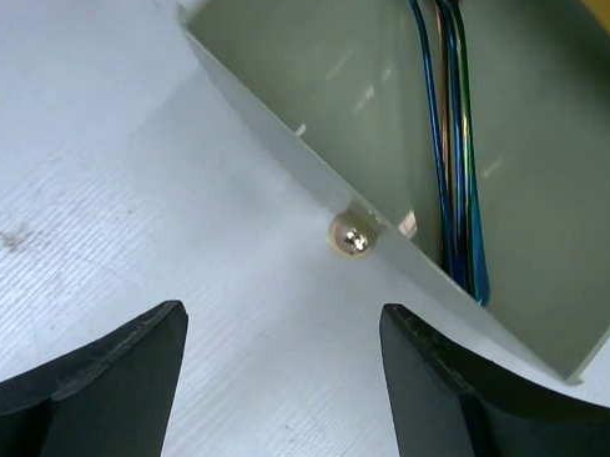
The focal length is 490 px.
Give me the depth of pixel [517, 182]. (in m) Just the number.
0.286
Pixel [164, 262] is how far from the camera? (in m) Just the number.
0.255
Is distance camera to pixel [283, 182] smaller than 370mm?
Yes
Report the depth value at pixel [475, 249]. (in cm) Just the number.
25.3
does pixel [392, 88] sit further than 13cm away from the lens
Yes
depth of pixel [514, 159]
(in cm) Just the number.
28.8
